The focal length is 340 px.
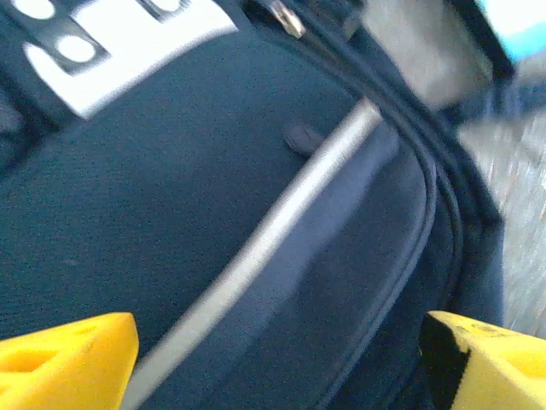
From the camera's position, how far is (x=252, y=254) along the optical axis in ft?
0.471

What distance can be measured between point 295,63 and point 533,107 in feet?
0.604

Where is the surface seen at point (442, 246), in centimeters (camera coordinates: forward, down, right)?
(16.6, 2.0, 8.6)

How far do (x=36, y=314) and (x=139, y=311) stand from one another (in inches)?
1.51

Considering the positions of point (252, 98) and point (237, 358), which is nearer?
point (237, 358)

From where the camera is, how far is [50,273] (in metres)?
0.133

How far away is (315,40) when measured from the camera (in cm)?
19.9

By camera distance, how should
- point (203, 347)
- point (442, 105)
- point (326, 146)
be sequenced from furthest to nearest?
1. point (442, 105)
2. point (326, 146)
3. point (203, 347)

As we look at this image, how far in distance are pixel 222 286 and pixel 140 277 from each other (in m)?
0.034

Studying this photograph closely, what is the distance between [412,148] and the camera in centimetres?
16.6

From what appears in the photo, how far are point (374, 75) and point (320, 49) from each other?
0.115ft

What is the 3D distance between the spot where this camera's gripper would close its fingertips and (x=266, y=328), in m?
0.046

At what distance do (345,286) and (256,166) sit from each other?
68 millimetres

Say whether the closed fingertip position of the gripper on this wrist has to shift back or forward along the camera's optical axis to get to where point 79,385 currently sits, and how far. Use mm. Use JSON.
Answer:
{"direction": "back", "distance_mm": 20}

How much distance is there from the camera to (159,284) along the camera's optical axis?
0.451ft

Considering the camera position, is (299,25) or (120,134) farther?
(299,25)

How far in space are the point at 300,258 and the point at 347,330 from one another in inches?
1.39

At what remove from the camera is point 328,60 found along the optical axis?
0.193 metres

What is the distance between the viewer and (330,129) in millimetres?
166

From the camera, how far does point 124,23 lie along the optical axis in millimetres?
182

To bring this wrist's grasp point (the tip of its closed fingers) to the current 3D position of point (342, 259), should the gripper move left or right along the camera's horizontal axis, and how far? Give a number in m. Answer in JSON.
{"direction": "right", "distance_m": 0.031}

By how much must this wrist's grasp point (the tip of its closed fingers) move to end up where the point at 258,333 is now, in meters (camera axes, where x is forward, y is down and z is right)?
(0.042, 0.017, -0.005)

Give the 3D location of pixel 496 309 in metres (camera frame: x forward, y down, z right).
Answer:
(0.150, 0.047, 0.103)

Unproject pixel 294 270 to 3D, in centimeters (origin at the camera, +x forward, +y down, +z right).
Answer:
(14.4, 2.8, 1.1)

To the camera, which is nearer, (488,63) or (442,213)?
(442,213)

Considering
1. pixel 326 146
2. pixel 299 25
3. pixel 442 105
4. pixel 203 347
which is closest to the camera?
pixel 203 347

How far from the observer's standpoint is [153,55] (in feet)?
0.580
